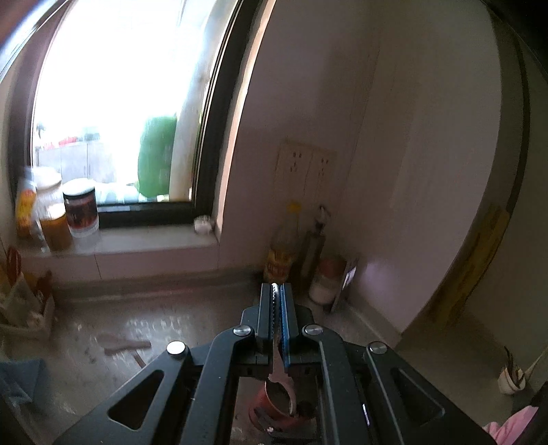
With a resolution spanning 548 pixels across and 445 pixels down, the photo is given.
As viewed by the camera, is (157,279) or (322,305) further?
(322,305)

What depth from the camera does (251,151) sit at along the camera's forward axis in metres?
0.400

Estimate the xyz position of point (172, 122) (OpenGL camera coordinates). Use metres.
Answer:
(-0.310, 0.345, -0.527)

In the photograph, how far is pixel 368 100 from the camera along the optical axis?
44.9 cm

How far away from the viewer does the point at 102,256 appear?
1.107 feet

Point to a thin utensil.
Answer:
(275, 359)

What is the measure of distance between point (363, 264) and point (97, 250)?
2.152 ft

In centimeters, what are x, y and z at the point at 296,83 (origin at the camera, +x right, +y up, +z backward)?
(4.9, 31.6, -35.6)

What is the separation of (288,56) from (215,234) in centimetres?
44.2

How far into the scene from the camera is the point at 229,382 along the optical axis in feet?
0.169

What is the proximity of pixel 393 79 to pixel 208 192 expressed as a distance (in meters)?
0.577

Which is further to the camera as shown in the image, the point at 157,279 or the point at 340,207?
the point at 340,207

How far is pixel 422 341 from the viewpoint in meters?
0.459

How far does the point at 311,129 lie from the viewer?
0.432 m

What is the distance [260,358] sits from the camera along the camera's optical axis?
68 mm

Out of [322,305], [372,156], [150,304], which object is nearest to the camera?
[150,304]

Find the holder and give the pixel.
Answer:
(263, 401)

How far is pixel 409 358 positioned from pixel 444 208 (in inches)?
15.56

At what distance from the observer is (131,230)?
1.386ft
